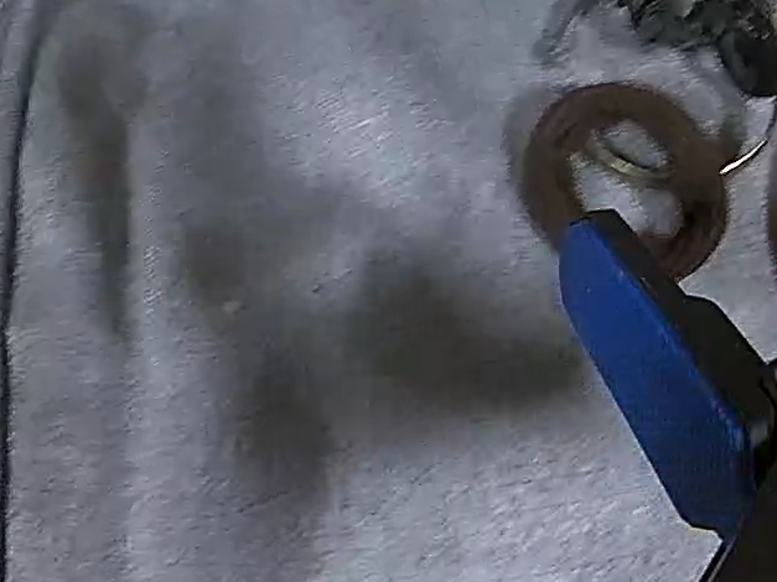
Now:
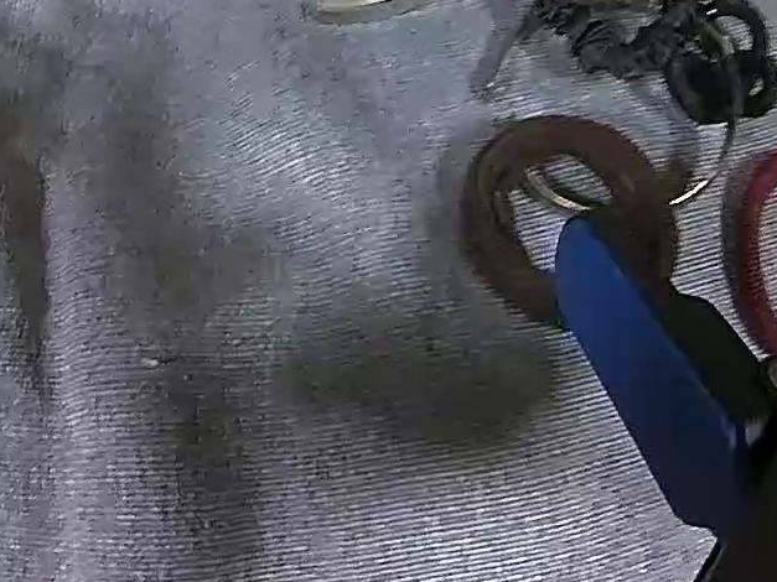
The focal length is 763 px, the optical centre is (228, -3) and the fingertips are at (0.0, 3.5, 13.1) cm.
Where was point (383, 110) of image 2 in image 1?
[453, 73]
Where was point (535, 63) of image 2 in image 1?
[596, 34]
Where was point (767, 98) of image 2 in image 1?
out of view
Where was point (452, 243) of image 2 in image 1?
[517, 200]
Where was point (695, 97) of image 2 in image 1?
[746, 71]
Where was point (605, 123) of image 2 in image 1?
[661, 92]
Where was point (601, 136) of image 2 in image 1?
[658, 105]
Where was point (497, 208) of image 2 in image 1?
[558, 168]
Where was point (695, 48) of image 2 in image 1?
[747, 25]
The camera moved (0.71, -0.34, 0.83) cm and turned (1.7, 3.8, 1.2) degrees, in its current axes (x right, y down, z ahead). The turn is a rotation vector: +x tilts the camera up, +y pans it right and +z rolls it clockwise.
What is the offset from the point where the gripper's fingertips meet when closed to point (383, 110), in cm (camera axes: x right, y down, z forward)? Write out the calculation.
Same point in image 1: (453, 73)
Lens distortion: small
Without the rotation = (453, 73) rotated by (-1.7, -3.8, -1.2) degrees = (401, 90)
Shift in y = 90 - 110 = -20 px
Pixels from centre = 90 - (-3) = 93 px
Depth = (focal length * move down - pixels from centre * move ahead) / shift = (763 * (-0.34) - 93 * 0.83) / (-20) = (-259.42 - 77.19) / (-20) = -336.61 / (-20) = 16.8 cm
Right of the camera = (x - centre x) * depth / focal length = (383 - 228) * 16.8 / 763 = 3.4 cm
Down from the camera = (y - centre y) * depth / focal length = (110 - (-3)) * 16.8 / 763 = 2.5 cm
From the fingertips = (right, down, depth) - fingertips = (3.4, 2.5, 16.8) - (0.0, 3.5, 13.1) = (3.4, -1.0, 3.7) cm
Is that point where the fingertips would close? no
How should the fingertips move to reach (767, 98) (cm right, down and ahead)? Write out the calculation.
Same point in image 1: out of view, so can't triangulate
Depth by eye ≈ 14.9 cm
Right of the camera ≈ 13.0 cm
Down from the camera ≈ 2.4 cm
From the fingertips = (right, down, depth) - fingertips = (13.0, 2.4, 14.9) - (0.0, 3.5, 13.1) = (13.0, -1.1, 1.8) cm
Is that point where the fingertips would close? no
